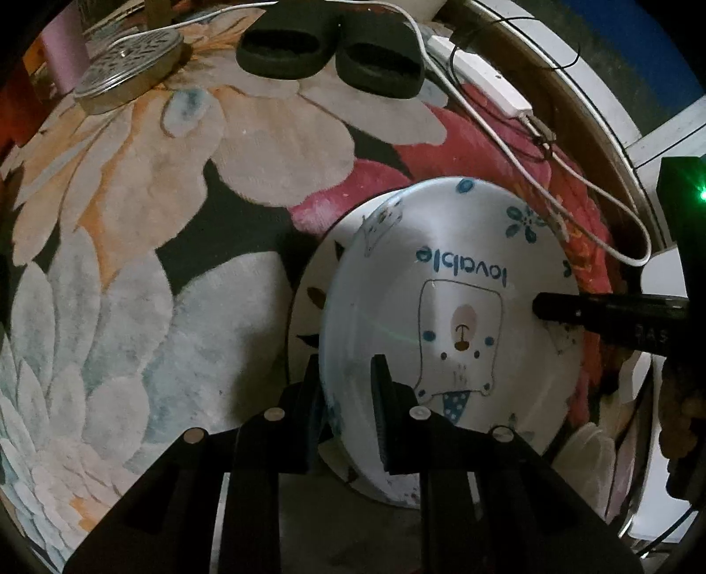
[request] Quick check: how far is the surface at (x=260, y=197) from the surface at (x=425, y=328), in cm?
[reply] 12.9
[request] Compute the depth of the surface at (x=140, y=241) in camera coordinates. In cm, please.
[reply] 13.4
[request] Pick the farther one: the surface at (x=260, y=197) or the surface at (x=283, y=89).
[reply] surface at (x=283, y=89)
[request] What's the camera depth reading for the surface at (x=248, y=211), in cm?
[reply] 15.7
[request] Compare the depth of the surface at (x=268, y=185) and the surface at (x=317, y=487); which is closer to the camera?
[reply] surface at (x=317, y=487)
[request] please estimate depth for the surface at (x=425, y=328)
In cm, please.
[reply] 13.9
